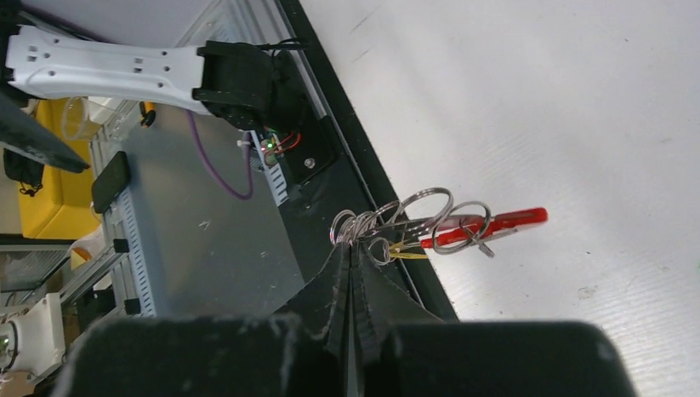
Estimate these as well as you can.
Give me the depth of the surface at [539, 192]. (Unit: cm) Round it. 34 centimeters or so.
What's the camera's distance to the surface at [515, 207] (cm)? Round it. 35 centimeters, roughly.
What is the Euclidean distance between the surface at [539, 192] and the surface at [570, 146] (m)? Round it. About 0.05 meters apart.
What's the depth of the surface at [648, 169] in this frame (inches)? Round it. Estimated at 12 inches.
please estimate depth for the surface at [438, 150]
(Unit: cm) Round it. The depth is 40 centimeters.
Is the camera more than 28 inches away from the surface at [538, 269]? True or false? False
